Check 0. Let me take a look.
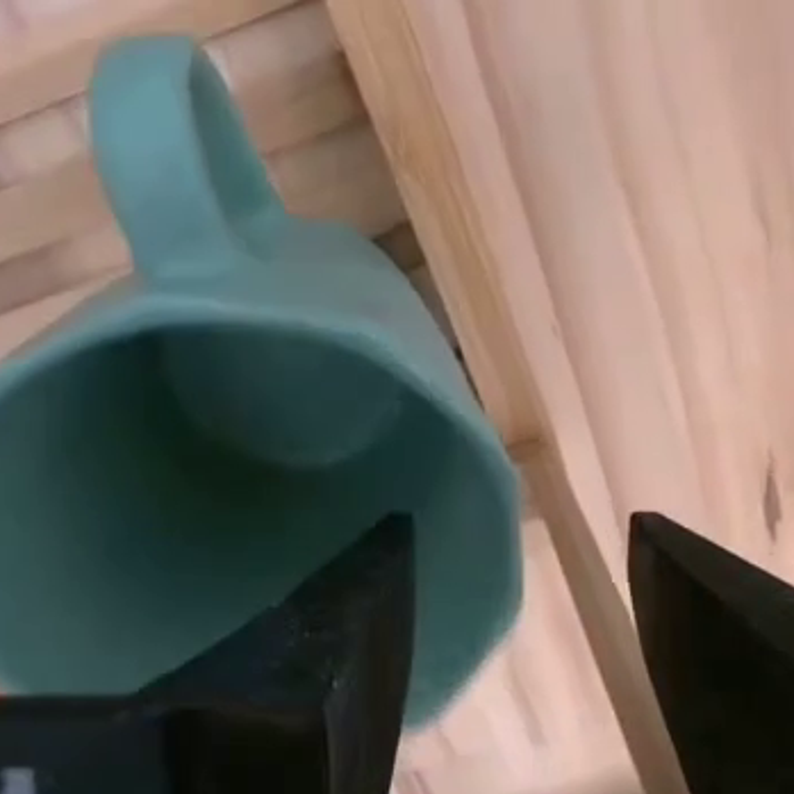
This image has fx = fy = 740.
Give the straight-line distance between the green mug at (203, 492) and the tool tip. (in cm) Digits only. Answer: 10.1
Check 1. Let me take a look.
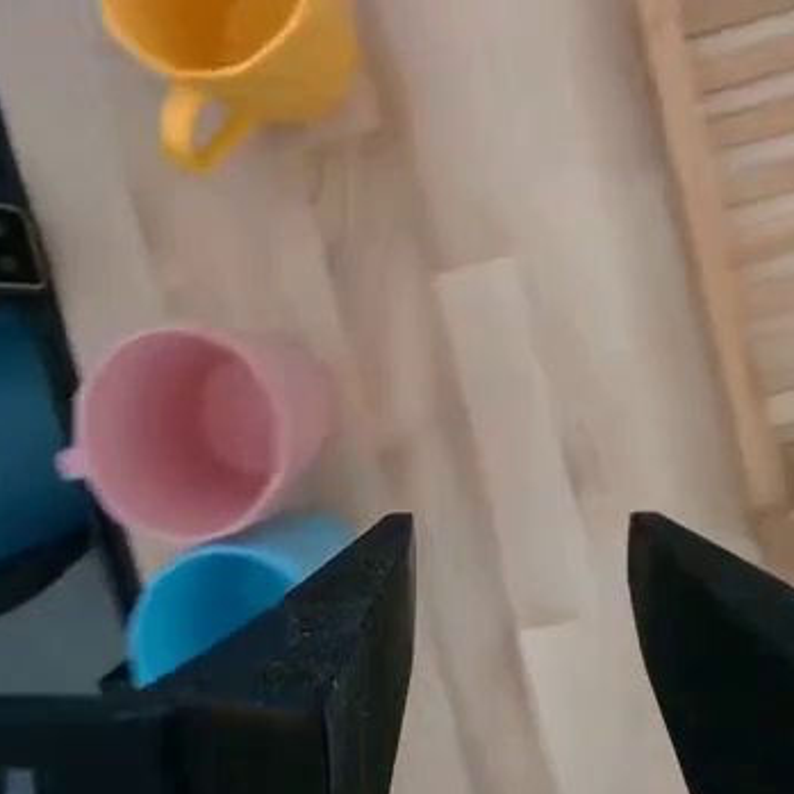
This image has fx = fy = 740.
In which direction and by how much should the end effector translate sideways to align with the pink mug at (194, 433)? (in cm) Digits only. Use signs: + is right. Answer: -14.6
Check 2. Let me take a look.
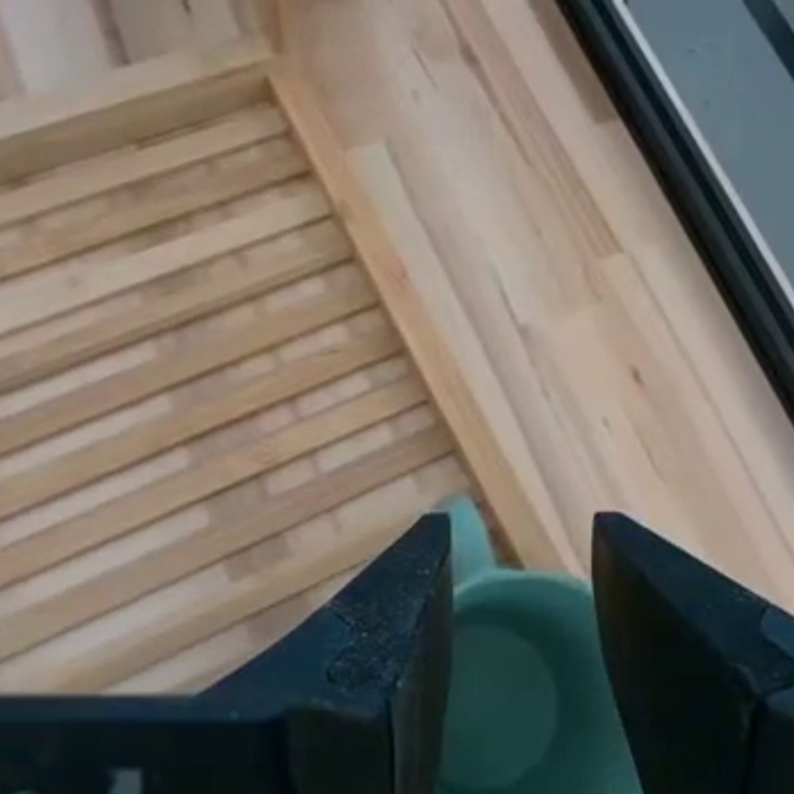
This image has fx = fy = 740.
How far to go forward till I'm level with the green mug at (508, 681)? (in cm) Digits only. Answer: 14.6
